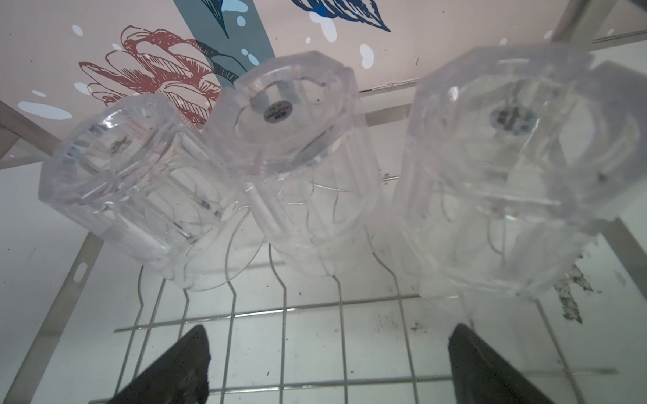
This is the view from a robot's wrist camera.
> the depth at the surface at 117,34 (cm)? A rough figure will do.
30 centimetres
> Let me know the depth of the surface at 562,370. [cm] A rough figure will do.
15 centimetres
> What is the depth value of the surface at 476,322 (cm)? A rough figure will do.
17 centimetres
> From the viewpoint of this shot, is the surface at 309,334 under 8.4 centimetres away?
no
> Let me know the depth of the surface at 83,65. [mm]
326 millimetres
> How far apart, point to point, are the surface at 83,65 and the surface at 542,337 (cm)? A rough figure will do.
54 centimetres
